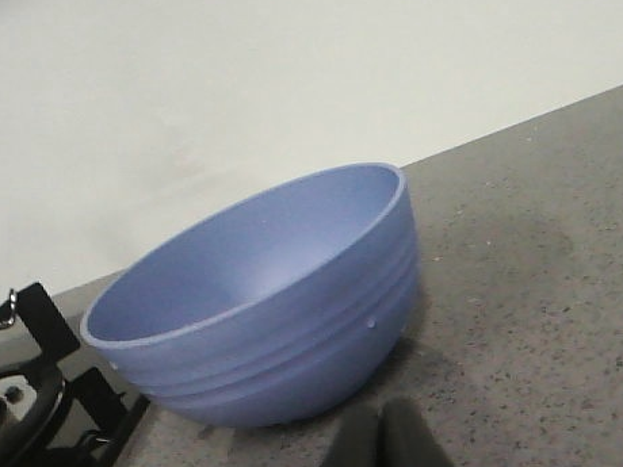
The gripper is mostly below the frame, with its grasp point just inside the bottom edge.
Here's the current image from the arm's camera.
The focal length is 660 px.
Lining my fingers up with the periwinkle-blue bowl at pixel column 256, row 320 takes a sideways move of 4.1 cm to the left.
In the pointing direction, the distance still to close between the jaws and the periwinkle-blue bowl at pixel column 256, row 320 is 10.2 cm.
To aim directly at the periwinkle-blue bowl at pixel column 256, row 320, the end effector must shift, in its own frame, down.
